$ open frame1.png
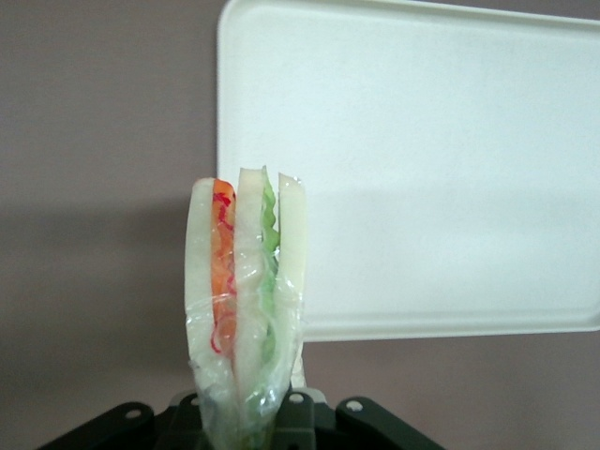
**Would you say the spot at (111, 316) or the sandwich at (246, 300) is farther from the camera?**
the spot at (111, 316)

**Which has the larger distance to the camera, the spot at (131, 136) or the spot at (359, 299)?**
the spot at (359, 299)

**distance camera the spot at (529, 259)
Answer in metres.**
approx. 0.329 m

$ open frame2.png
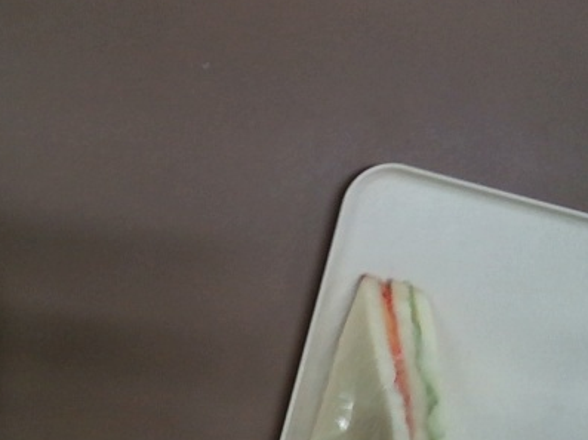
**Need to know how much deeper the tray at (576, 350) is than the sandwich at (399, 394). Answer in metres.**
approx. 0.058 m

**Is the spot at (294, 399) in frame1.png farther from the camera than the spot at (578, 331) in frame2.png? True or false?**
false

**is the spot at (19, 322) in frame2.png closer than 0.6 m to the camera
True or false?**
true

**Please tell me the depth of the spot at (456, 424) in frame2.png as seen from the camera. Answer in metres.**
approx. 0.413 m

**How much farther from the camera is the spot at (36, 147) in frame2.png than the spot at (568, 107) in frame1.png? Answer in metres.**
0.066 m

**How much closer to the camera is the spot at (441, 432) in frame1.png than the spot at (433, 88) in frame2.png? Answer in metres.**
0.064 m

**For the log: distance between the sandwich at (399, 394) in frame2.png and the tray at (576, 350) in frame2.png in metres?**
approx. 0.149 m

